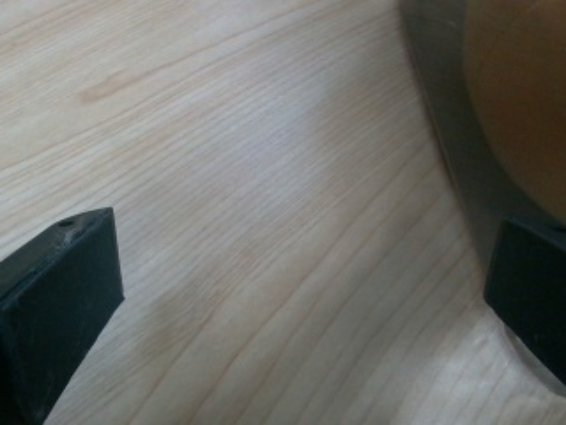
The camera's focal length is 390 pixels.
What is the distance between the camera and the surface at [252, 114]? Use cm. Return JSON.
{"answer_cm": 14.9}

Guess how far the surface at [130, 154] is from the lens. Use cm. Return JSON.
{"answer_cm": 13.4}

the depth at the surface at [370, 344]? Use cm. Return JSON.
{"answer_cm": 12.1}

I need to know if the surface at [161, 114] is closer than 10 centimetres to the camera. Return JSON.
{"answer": false}

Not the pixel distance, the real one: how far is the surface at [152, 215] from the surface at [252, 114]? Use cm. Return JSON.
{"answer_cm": 5.5}

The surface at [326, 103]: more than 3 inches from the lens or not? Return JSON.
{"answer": true}

